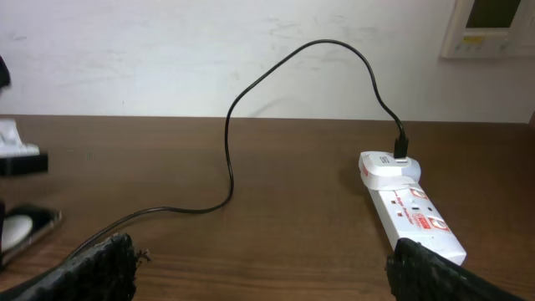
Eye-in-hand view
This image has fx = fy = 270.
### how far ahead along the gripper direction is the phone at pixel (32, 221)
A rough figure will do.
7 in

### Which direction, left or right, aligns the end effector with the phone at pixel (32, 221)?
left

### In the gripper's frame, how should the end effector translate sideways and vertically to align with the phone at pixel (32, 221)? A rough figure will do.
left: 11 in, then down: 6 in

